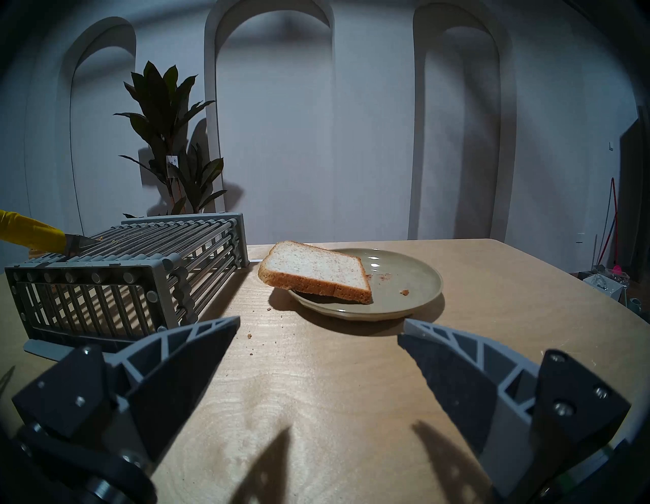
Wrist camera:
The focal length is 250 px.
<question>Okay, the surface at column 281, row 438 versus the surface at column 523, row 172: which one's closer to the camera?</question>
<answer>It looks like the surface at column 281, row 438 is nearer.</answer>
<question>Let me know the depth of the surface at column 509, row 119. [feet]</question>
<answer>About 5.1 ft from the camera.</answer>
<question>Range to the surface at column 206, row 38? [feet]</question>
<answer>4.2 ft.</answer>
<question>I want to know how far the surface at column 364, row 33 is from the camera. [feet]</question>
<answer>Estimated at 4.3 ft.</answer>
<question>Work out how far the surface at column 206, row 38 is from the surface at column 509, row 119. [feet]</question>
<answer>approx 7.0 ft</answer>
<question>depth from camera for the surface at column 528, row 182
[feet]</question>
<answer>Roughly 5.3 ft.</answer>
